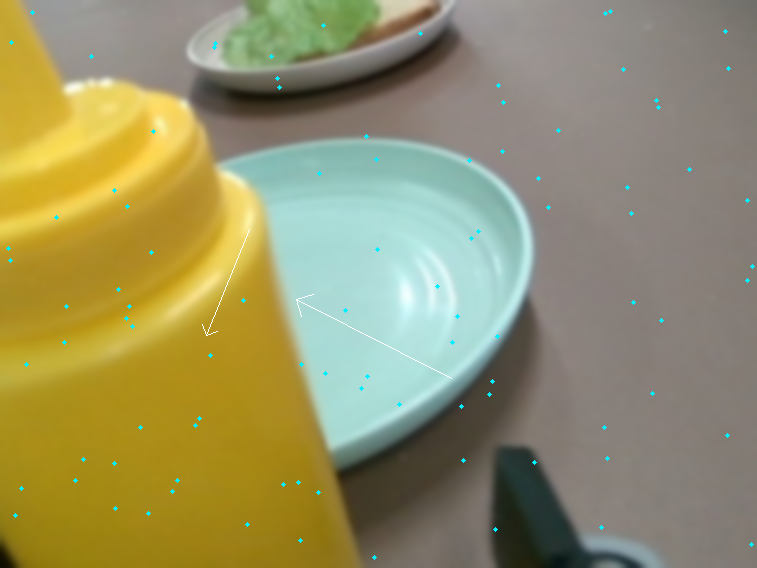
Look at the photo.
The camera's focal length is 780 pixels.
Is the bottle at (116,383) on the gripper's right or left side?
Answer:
left
